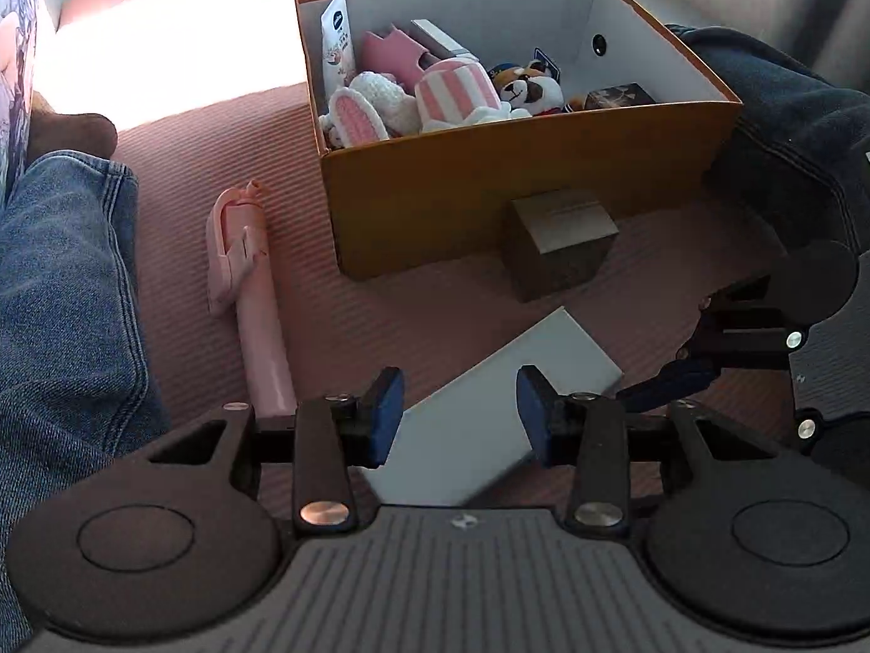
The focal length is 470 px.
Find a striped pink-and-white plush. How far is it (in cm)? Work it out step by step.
Pixel: (455, 87)
Edge pixels: (417, 105), (488, 77)
Apparent span = √((488 − 417)² + (105 − 77)²) = 76 px
True span ≈ 5.0 cm
Depth = focal length × true span ÷ apparent span = 470 × 5.0 ÷ 76 = 30.9 cm
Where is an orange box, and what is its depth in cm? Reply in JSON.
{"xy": [417, 200], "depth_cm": 26.1}
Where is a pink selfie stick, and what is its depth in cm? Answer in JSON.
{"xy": [240, 279], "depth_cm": 26.4}
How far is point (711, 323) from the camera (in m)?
0.197
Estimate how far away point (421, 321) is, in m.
0.302
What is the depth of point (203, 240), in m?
0.320
